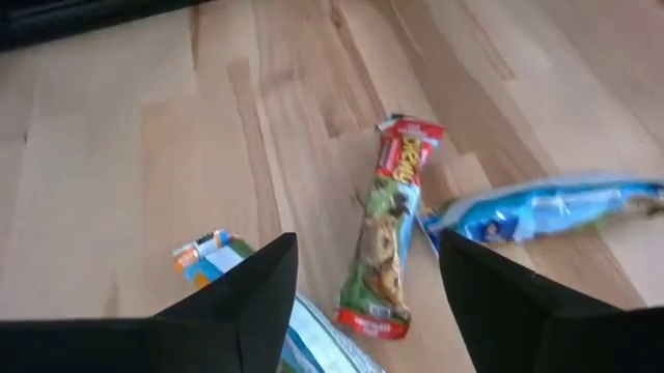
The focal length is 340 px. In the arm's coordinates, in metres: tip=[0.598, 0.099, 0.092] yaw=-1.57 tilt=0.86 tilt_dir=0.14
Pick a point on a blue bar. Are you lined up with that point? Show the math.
Blue bar: at (550, 211)
Where the gripper would land if it went straight down: (378, 289)
Offset right in the image ≈ 0.093 m
Offset up in the image ≈ 0.038 m
Image right, in the arm's axes = (cos(yaw), sin(yaw)) = (cos(-1.57), sin(-1.57)) = (0.001, -1.000)
Image up, in the arm's axes = (-sin(yaw), cos(yaw)) = (1.000, 0.001)
Move = offset right * image right + offset up * image up = 0.093 * (0.001, -1.000) + 0.038 * (1.000, 0.001) = (0.038, -0.093) m
Goal = tip + move = (0.598, 0.099) + (0.038, -0.093) = (0.636, 0.006) m
Distance to move = sqrt(0.038^2 + (-0.093)^2) = 0.100 m
Lined up (within 0.02 m)? 0.100 >= 0.02, so no
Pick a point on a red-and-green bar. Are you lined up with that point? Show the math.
Red-and-green bar: at (389, 233)
Where the gripper would land if it went straight down: (378, 289)
Offset right in the image ≈ 0.007 m
Offset up in the image ≈ 0.028 m
Image right, in the arm's axes = (cos(yaw), sin(yaw)) = (cos(-1.57), sin(-1.57)) = (0.001, -1.000)
Image up, in the arm's axes = (-sin(yaw), cos(yaw)) = (1.000, 0.001)
Move = offset right * image right + offset up * image up = 0.007 * (0.001, -1.000) + 0.028 * (1.000, 0.001) = (0.028, -0.007) m
Goal = tip + move = (0.598, 0.099) + (0.028, -0.007) = (0.626, 0.092) m
Distance to move = sqrt(0.028^2 + (-0.007)^2) = 0.029 m
Lined up (within 0.02 m)? 0.029 >= 0.02, so no
